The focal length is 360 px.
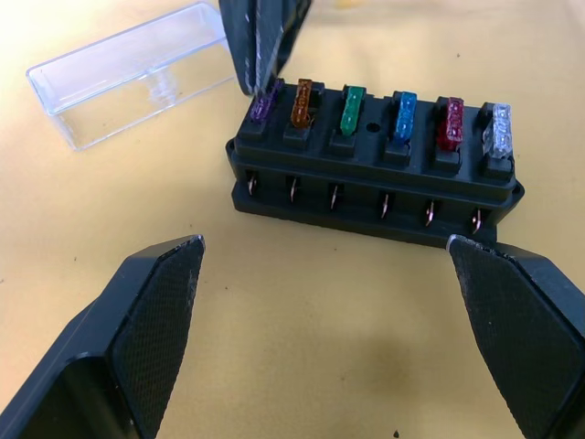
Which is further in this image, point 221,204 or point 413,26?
point 413,26

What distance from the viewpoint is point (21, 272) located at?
0.422 ft

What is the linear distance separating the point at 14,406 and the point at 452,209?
117mm

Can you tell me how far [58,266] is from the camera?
0.422 feet

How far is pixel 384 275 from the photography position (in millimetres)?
122

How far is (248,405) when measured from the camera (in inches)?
4.03

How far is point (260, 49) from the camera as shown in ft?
0.372

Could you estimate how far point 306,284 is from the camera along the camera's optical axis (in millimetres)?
121

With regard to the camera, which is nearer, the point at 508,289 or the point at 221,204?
the point at 508,289

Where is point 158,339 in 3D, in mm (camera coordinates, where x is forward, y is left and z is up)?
(69, 26, -24)

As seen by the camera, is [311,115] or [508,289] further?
[311,115]

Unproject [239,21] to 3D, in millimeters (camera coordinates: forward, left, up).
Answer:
(111, 16, 60)

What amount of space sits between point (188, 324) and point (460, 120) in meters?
0.099

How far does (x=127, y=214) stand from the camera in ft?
0.457

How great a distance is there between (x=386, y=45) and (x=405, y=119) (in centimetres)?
9.6

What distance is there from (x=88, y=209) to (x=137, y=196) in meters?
0.020

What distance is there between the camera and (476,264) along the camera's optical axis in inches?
3.38
